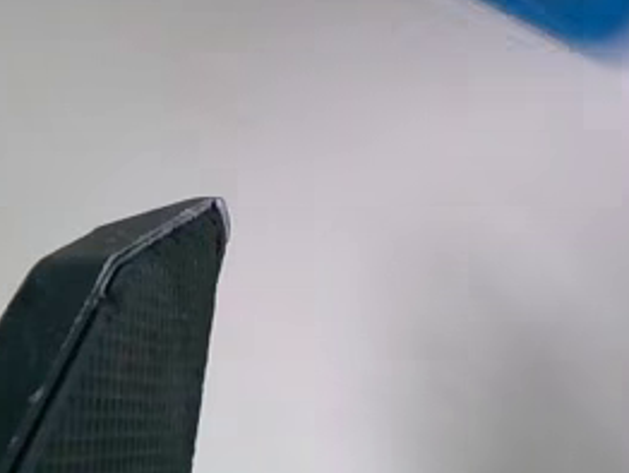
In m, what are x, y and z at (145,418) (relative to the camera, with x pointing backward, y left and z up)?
(-0.081, 0.013, -0.015)

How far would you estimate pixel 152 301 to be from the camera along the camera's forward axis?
0.273 ft

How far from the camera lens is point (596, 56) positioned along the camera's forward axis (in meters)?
0.237

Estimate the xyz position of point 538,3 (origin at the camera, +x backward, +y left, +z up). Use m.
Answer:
(-0.239, -0.058, 0.061)

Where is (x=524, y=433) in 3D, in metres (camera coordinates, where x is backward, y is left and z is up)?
(-0.176, -0.039, -0.037)

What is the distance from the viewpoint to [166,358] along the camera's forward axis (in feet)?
0.285

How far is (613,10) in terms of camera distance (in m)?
0.238

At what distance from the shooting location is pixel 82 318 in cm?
7.2

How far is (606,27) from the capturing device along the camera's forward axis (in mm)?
236

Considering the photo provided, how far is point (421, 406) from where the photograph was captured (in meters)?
0.181

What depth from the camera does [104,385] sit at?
0.241 ft

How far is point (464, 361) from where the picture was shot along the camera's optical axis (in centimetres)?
18.5
